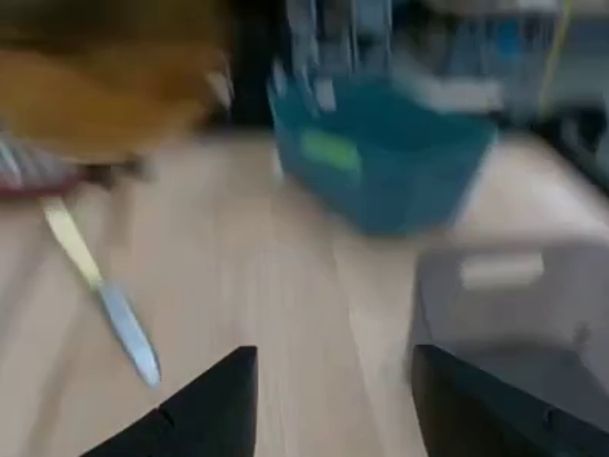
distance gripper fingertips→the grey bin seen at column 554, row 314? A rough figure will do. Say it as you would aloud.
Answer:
twenty-eight centimetres
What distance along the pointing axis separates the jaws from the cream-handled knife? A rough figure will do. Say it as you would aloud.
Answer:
thirty-three centimetres
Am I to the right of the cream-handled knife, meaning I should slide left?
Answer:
yes
